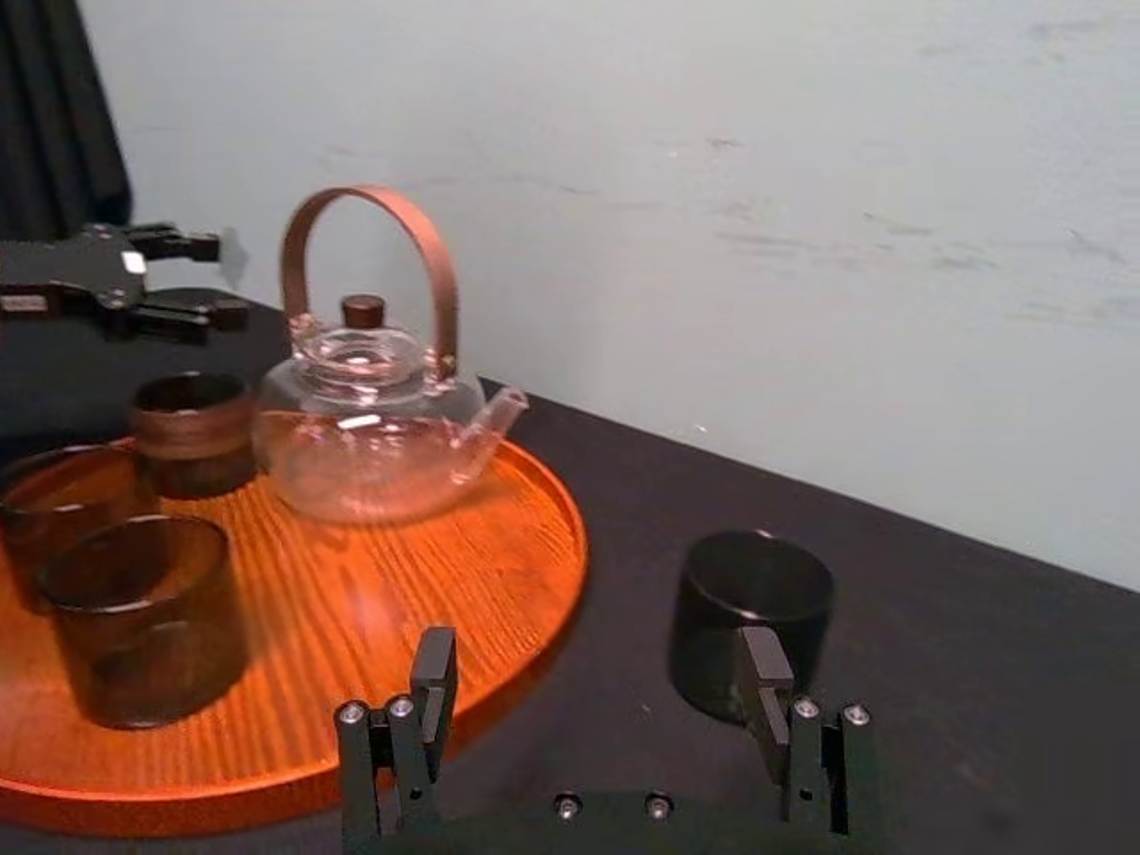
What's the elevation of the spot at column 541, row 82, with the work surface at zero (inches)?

It's 10.0 inches up.

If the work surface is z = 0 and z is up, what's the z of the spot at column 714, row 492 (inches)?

It's 0.0 inches up.

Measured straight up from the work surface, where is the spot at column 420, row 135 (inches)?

Its height is 8.1 inches.

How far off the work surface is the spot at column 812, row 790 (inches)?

Its height is 5.0 inches.

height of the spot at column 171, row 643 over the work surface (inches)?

Its height is 1.6 inches.

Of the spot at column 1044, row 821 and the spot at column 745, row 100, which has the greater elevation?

It's the spot at column 745, row 100.

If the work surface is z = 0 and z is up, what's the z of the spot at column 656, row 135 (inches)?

It's 8.7 inches up.

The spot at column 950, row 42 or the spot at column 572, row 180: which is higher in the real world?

It's the spot at column 950, row 42.

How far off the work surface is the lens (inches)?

The camera is at 9.1 inches.

